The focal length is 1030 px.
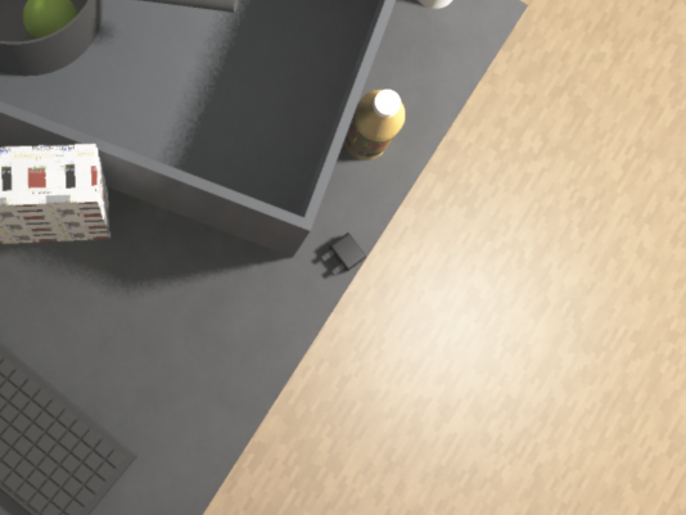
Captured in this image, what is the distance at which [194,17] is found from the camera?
1344mm

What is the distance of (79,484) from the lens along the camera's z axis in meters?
1.205

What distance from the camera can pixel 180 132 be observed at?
1.313 m

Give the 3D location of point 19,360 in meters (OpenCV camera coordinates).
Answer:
(-0.389, 0.124, 1.223)

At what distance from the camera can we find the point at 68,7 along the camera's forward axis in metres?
1.256

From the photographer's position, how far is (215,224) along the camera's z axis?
128.1 centimetres

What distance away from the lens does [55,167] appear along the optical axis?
1.076 metres

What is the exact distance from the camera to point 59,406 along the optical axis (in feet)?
3.992

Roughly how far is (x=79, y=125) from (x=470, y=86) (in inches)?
20.43

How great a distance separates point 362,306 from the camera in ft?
7.219

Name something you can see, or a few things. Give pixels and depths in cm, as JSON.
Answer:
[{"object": "box", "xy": [34, 193], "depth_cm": 106.7}, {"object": "bottle", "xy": [374, 123], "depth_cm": 123.6}]

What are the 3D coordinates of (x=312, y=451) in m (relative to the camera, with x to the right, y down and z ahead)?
(-0.063, 0.402, 2.129)
